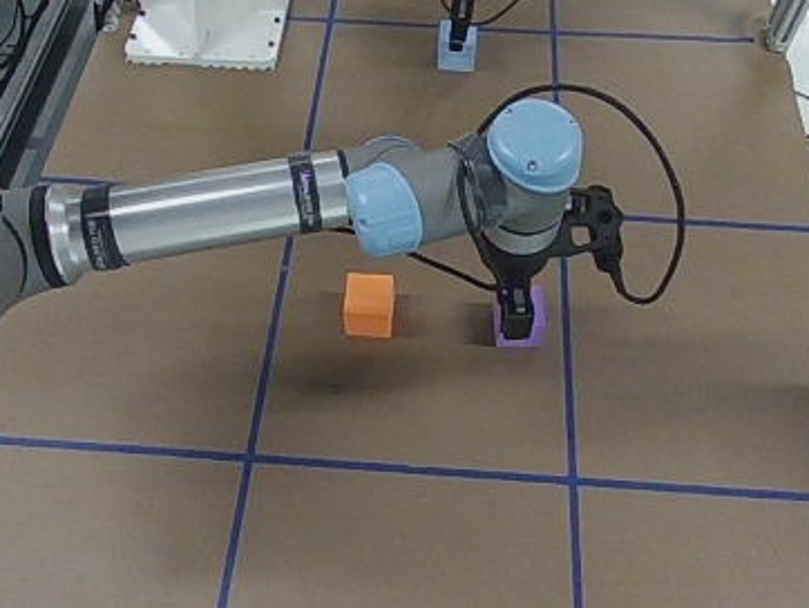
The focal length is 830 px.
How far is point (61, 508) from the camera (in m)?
0.985
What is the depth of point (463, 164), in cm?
66.0
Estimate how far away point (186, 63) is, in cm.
140.0
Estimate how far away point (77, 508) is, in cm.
98.4
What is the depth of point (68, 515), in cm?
98.1
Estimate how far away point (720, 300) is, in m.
1.150
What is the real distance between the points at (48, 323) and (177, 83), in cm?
46.7
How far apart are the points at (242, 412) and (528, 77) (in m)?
0.728
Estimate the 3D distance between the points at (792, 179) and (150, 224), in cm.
97.9
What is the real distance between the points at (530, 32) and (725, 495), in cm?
83.6
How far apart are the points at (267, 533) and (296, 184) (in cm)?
45.4
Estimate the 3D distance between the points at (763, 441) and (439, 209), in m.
0.635
